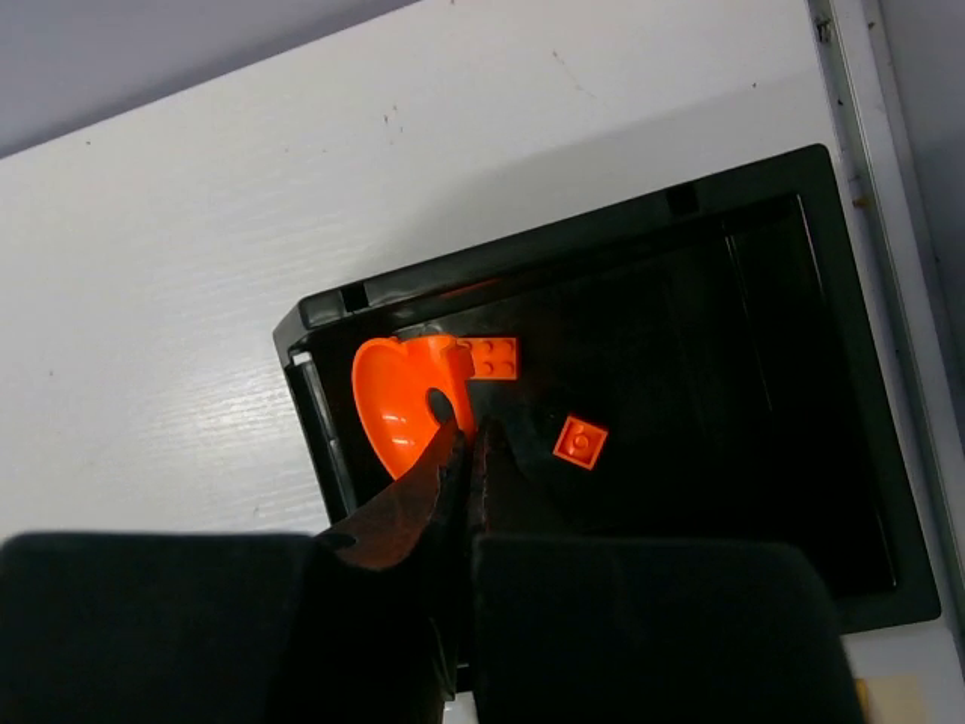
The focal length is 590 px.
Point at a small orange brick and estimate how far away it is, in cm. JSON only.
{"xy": [581, 441], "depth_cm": 22.2}
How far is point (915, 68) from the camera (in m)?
0.204
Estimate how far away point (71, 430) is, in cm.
27.2
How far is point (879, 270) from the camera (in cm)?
21.7
